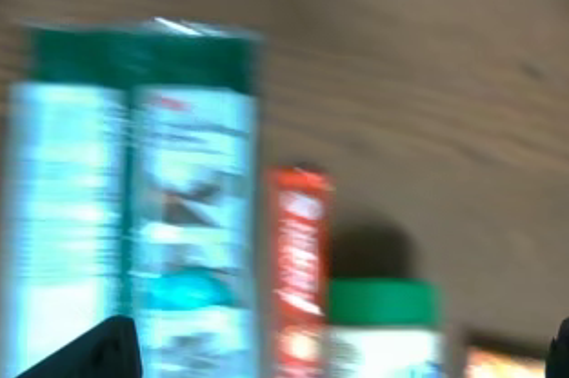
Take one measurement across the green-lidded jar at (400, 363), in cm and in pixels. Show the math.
Actual size: about 6.1 cm
Opposite edges: (328, 363), (440, 363)
Apparent size = 440 - 328 = 112 px
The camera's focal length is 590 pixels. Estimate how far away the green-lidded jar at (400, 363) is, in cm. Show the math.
Depth = focal length * actual size / apparent size = 590 * 6.1 / 112 = 32.1 cm
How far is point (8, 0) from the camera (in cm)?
36.5
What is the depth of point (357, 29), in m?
0.416
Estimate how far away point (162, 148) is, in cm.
35.3
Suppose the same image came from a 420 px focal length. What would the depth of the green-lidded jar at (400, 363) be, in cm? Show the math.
Depth = focal length * actual size / apparent size = 420 * 6.1 / 112 = 22.9 cm
